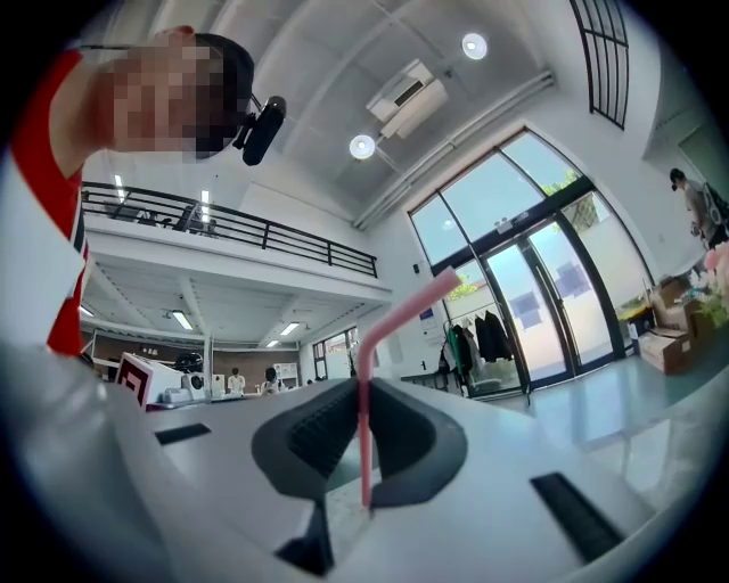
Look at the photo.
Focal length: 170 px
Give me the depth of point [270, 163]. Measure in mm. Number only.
3352
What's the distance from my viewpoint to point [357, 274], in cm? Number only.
338.4
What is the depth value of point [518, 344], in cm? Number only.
208.1
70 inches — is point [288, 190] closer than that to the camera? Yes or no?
No
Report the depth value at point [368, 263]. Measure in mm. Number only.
4157
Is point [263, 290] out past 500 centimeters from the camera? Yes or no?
No
